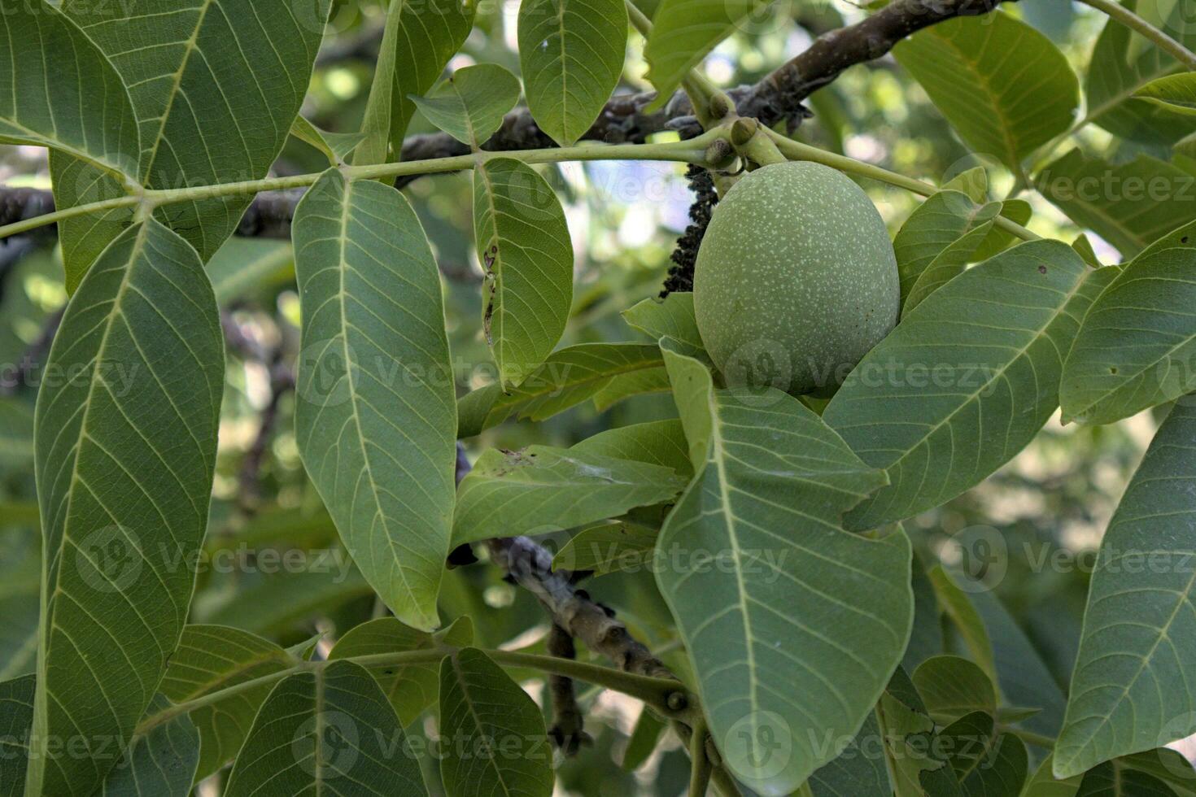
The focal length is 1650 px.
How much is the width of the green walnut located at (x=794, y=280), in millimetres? About 46 millimetres across.
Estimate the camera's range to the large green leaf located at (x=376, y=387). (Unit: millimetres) Somewhere near 340 millimetres.
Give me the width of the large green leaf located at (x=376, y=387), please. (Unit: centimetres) That'd be about 3.1 centimetres.
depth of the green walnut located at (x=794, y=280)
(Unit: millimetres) It's about 363 millimetres away.
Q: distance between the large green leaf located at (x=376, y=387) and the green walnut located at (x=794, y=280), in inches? Just about 3.7 inches.
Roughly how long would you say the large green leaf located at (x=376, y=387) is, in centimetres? Roughly 9.4 centimetres.
